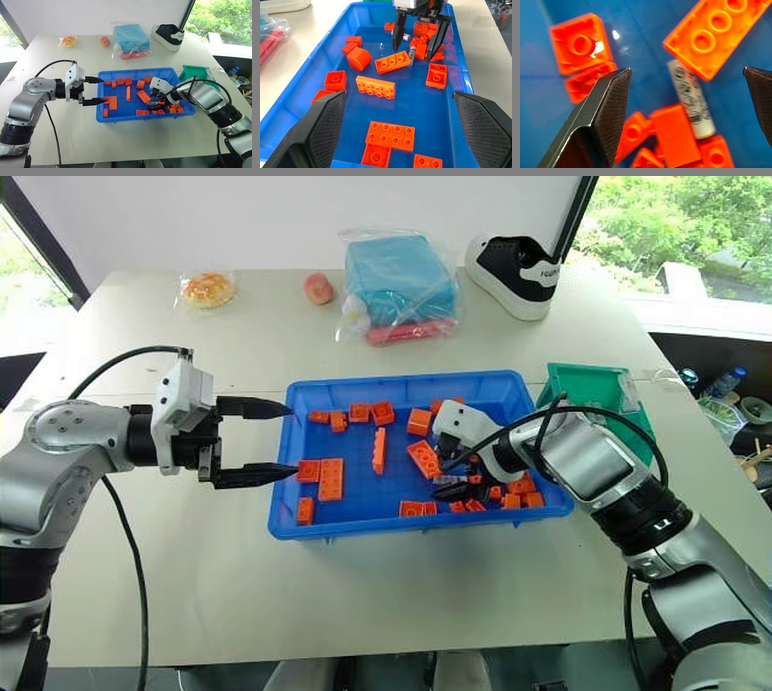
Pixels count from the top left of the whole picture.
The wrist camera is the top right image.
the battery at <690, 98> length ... 5 cm
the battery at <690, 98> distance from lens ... 11 cm
